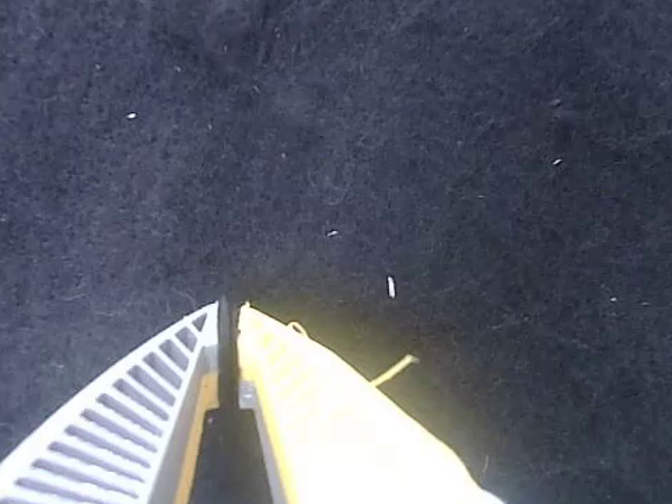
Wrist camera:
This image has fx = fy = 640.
Looking at this photo, what's the depth of the point at 30,377 in inches?

Approx. 4.8 inches.

how much farther is the point at 513,395 compared to the point at 433,471
Answer in inches.

Approx. 2.2 inches.

How distant is the point at 433,471 from the point at 30,377 in inches?

Approx. 3.2 inches.

In three-dimensional space, how far apart are the point at 234,34 and the point at 513,395 in inches?

Approx. 3.7 inches.

The point at 251,273 is how far from the camera in inches?

Approx. 5.1 inches.

